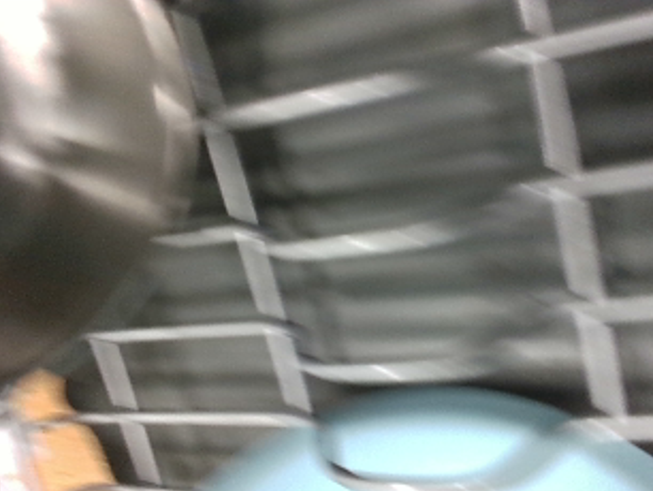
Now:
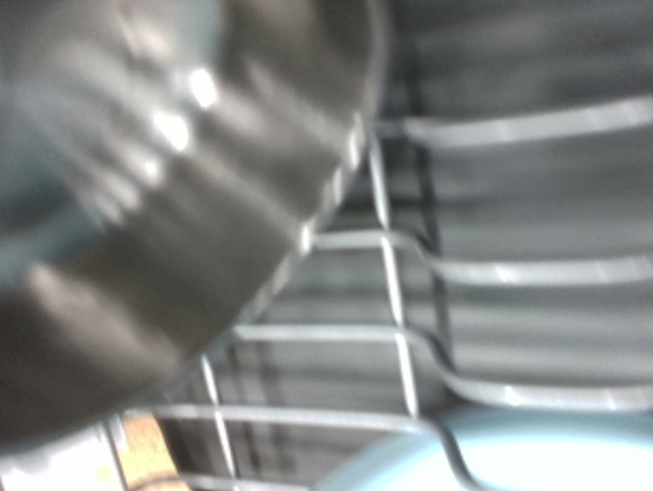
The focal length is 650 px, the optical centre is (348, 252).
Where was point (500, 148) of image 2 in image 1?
[343, 143]
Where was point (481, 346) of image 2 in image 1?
[355, 335]
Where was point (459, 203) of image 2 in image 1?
[317, 199]
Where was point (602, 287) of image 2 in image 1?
[449, 267]
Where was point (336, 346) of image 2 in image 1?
[233, 348]
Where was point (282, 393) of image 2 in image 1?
[193, 400]
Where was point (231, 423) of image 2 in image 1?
[153, 434]
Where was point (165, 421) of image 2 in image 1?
[93, 436]
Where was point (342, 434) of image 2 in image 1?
[250, 435]
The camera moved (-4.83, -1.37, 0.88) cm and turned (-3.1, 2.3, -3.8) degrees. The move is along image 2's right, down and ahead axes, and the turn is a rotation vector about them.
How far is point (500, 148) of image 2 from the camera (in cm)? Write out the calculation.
In image 1: (343, 143)
Lens distortion: small
Corrected for the turn = (343, 143) rotated by (3.1, -2.3, 3.8) degrees = (325, 105)
Disparity in x = 325 − 500 = -175 px
Pixels from centre = 325 − 348 = -23 px
Depth = (focal length × move right − pixels from centre × move ahead) ÷ disparity = (650 × (-4.83) − (-23) × 0.88) ÷ (-175) = (-3139.5 − (-20.24)) ÷ (-175) = -3119.26 ÷ (-175) = 17.8 cm
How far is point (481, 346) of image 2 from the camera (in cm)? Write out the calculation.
In image 1: (355, 335)
Lens distortion: small
Corrected for the turn = (355, 335) rotated by (3.1, -2.3, 3.8) degrees = (325, 299)
Disparity in x = 325 − 481 = -156 px
Pixels from centre = 325 − 348 = -23 px
Depth = (focal length × move right − pixels from centre × move ahead) ÷ disparity = (650 × (-4.83) − (-23) × 0.88) ÷ (-156) = (-3139.5 − (-20.24)) ÷ (-156) = -3119.26 ÷ (-156) = 20.0 cm
